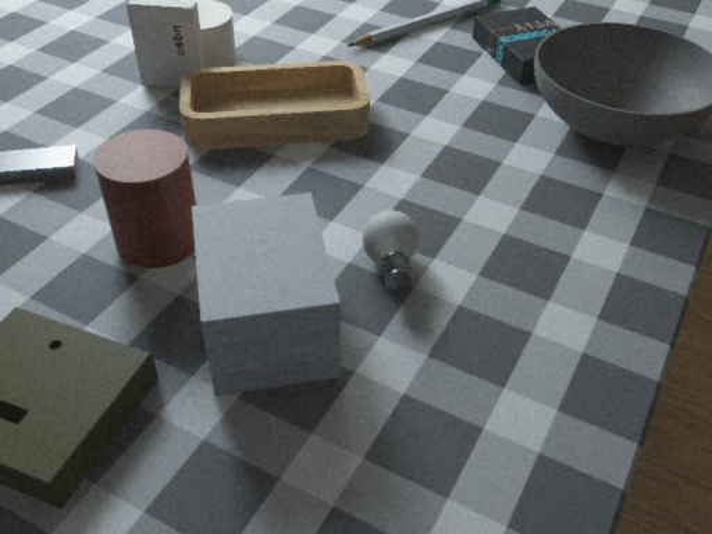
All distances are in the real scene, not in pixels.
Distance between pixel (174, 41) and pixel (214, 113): 6.6 cm
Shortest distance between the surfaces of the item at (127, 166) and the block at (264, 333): 1.7 cm
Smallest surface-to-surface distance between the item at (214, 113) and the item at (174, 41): 0.9 cm
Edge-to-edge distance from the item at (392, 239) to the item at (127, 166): 7.6 cm
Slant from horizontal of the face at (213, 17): 0 deg
